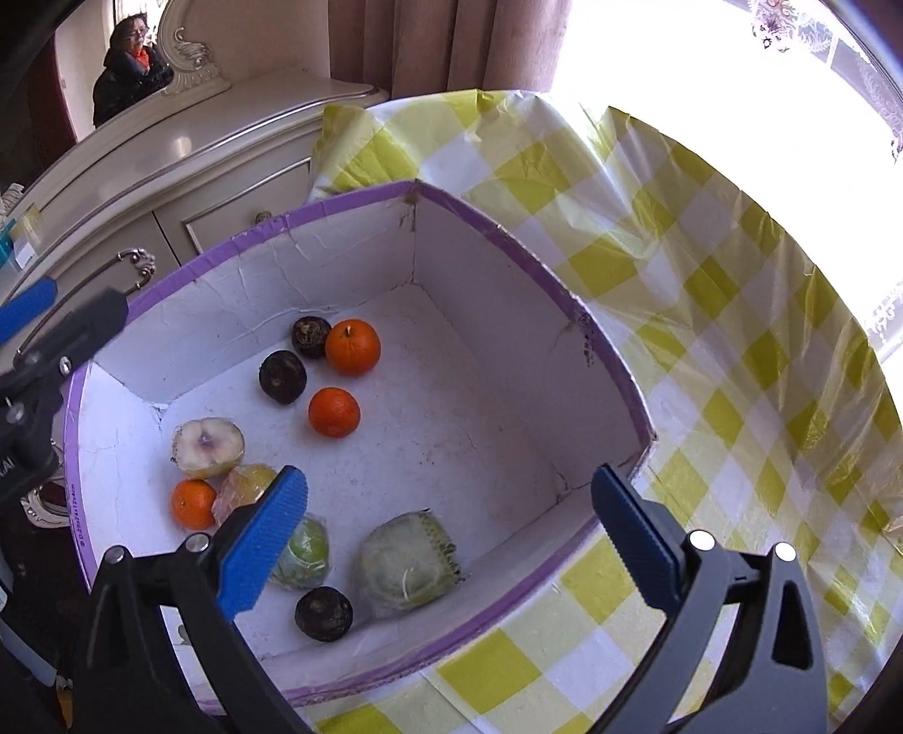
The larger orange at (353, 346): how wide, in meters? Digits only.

0.045

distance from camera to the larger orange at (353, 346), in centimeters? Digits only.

25.4

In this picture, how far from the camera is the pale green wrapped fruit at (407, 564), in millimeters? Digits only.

177

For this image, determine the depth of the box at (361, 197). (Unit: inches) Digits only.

8.7

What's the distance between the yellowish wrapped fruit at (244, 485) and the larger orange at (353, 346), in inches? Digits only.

5.1

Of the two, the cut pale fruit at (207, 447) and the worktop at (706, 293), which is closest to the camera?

cut pale fruit

